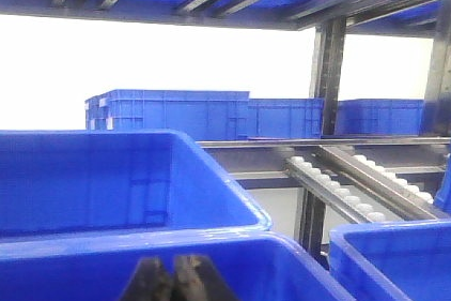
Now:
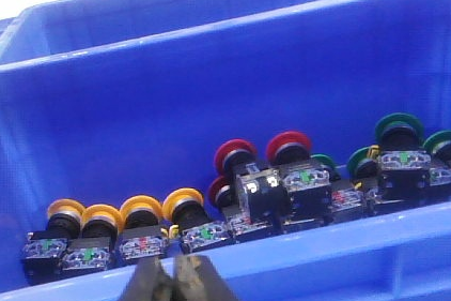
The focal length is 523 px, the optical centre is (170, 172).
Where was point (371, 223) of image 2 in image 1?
out of view
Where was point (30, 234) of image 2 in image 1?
out of view
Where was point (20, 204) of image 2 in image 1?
out of view
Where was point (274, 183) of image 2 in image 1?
out of view
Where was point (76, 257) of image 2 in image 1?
out of view
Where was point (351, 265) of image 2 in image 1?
out of view
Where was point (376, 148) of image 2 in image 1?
out of view
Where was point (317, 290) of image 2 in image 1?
out of view
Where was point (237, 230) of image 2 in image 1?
out of view
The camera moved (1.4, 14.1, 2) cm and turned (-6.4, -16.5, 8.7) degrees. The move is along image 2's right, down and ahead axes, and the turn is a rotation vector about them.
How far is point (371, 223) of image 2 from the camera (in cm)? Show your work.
Match in image 1: out of view, so can't triangulate
Estimated depth ≈ 17.3 cm
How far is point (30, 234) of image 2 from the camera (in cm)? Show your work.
Match in image 1: out of view, so can't triangulate
Estimated depth ≈ 45.4 cm
